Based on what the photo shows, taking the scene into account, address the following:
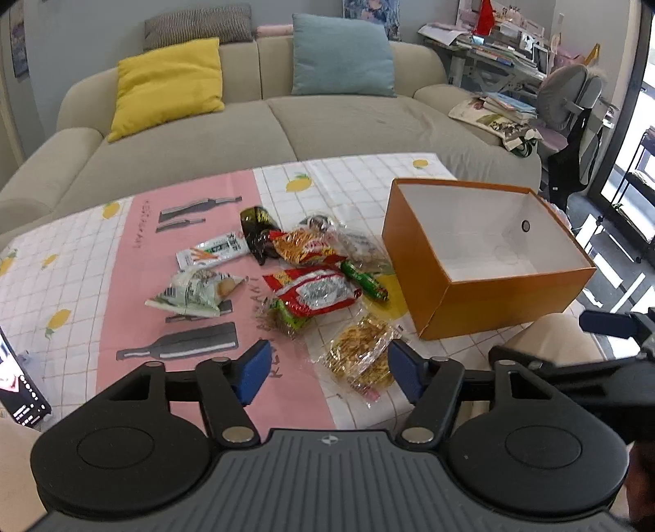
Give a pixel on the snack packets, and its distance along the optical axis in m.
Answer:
(315, 293), 0.372 m

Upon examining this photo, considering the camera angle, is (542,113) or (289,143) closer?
(289,143)

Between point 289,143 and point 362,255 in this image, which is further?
point 289,143

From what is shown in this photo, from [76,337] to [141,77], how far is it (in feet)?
3.360

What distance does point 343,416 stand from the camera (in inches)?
12.25

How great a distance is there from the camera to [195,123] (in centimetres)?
84.8

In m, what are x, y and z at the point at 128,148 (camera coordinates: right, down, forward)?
(-0.640, -0.400, 0.762)

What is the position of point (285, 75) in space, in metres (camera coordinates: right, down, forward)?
(-0.187, -0.858, 1.112)

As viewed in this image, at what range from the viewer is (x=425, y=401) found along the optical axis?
0.240 feet

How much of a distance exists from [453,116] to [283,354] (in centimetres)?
122.8

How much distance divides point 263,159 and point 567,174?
1.323 meters

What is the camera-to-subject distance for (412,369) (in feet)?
0.358

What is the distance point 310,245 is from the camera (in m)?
0.421

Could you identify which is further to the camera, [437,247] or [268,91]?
[268,91]

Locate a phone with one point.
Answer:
[21, 393]

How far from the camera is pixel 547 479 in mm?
37

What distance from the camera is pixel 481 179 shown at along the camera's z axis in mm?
943

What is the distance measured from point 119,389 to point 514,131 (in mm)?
1318

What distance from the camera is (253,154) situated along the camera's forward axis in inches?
28.59
